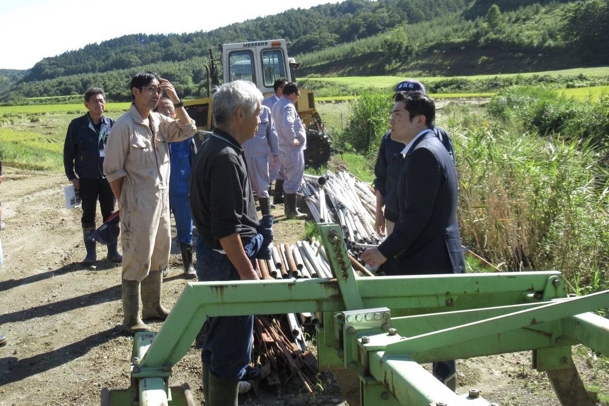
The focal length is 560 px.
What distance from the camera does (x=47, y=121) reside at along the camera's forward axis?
3678 cm

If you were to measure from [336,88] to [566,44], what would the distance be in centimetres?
2582

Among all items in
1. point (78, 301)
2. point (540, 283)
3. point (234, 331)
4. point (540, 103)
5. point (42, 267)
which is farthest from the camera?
point (540, 103)

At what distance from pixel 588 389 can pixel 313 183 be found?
18.9ft

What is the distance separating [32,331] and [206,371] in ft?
8.64

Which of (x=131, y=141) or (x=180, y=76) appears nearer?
(x=131, y=141)

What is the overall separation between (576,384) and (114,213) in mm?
3782

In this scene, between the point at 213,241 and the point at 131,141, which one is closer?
the point at 213,241

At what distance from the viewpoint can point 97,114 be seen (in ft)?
20.0

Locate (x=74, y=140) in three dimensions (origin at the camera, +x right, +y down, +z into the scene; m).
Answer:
(-2.51, -0.69, 6.16)

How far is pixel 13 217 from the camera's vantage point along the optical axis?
30.6 ft

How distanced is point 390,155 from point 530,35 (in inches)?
2652

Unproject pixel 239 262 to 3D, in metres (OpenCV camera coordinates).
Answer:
(-0.33, 0.30, 2.85)

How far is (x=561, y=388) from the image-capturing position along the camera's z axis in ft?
8.03

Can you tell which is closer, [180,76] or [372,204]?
[372,204]

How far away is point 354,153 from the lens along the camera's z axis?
52.5 ft

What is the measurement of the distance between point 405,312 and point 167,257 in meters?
2.82

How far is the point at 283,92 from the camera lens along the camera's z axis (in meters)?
8.02

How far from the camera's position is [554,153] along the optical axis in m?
6.69

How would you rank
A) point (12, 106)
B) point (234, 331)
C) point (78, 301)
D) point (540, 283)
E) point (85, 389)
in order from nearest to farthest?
point (540, 283)
point (234, 331)
point (85, 389)
point (78, 301)
point (12, 106)

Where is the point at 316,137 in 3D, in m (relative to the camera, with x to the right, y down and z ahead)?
(0.26, -1.45, 12.38)

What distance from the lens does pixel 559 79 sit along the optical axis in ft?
118

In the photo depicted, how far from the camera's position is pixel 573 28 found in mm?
58000
